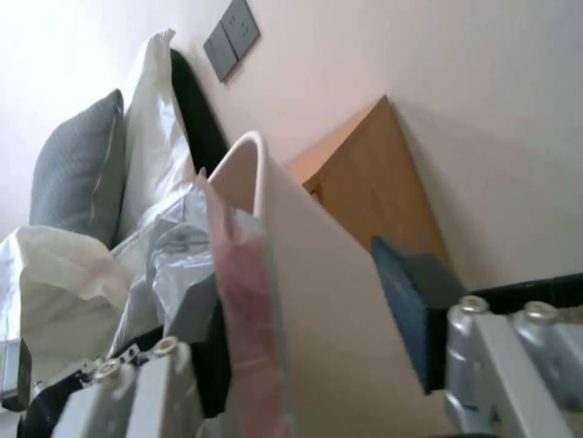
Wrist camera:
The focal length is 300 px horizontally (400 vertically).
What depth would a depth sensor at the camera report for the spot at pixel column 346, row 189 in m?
0.416
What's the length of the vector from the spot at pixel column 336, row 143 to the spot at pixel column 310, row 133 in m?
0.280
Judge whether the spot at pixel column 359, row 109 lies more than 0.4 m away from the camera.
Yes
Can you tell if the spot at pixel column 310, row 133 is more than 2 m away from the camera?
No
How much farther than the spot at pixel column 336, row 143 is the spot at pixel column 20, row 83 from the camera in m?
0.800
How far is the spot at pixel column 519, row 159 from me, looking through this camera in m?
0.521
